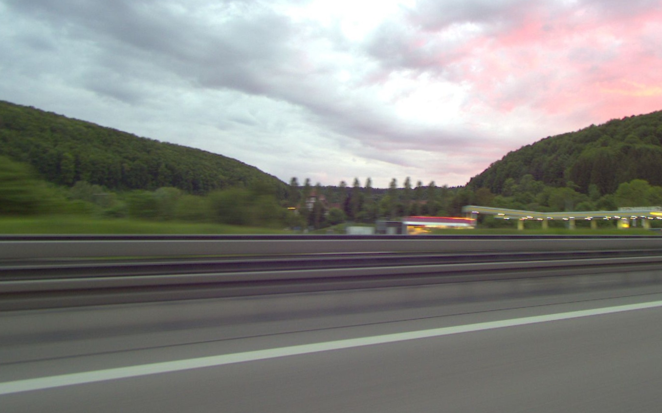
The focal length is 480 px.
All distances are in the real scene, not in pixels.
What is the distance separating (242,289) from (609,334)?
16.4 ft

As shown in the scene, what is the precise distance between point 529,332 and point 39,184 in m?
50.6

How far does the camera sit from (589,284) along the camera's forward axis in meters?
11.2

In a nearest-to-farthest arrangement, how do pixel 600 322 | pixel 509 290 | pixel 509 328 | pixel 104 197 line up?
pixel 509 328 → pixel 600 322 → pixel 509 290 → pixel 104 197

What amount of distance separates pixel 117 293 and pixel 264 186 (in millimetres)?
61901

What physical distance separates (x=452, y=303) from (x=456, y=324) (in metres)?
1.74

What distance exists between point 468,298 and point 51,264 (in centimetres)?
710

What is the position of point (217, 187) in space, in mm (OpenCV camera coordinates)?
(-15891, -2495, 68617)

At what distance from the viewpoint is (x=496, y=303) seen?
840 cm

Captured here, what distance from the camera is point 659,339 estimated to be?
6.07m

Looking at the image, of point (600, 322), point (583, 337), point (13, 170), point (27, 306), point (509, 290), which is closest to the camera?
point (27, 306)

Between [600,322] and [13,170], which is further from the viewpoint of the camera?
[13,170]

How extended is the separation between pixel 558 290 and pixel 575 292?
1.19ft

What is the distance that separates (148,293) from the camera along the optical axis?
5894 mm

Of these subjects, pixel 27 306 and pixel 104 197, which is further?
pixel 104 197

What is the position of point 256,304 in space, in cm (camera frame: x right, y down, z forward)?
(-121, 155, 793)

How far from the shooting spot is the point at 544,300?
29.3 feet

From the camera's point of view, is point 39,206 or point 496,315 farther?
point 39,206

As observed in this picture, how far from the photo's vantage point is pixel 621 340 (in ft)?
19.7

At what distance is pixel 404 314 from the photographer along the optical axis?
24.3ft

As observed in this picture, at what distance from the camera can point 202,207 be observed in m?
52.4

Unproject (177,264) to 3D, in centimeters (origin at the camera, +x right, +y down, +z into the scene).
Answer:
(-267, 98, 855)

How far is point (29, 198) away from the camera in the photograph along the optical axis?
44.7 metres
